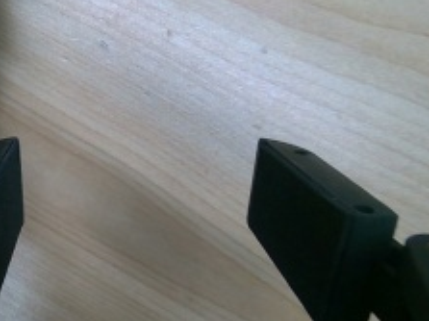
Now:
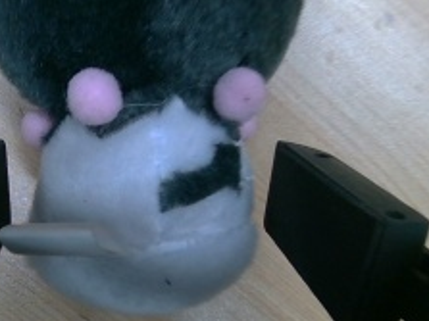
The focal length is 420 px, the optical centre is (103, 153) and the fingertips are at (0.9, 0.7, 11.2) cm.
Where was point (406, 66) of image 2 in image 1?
[129, 78]
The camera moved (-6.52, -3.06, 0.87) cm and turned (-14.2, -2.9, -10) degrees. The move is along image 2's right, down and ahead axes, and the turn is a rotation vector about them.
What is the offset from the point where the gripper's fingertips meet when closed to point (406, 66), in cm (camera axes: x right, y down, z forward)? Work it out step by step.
In image 1: (129, 78)
Lens distortion: small
Without the rotation = (129, 78) rotated by (14.2, 2.9, 10) degrees = (177, -29)
Shift in x = 177 - 406 = -229 px
Pixels from centre = 177 - 103 = 74 px
Depth = (focal length × move right - pixels from centre × move ahead) / shift = (420 × (-6.52) - 74 × 0.87) / (-229) = (-2738.4 - 64.38) / (-229) = -2802.78 / (-229) = 12.2 cm
Right of the camera = (x - centre x) × depth / focal length = (406 - 103) × 12.2 / 420 = 8.8 cm
Down from the camera = (y - centre y) × depth / focal length = (66 - 153) × 12.2 / 420 = -2.5 cm
Offset = (right, down, depth) - fingertips = (8.8, -2.5, 12.2) - (0.9, 0.7, 11.2) = (7.9, -3.2, 1.0) cm
Would closing now pinch that exact spot? no
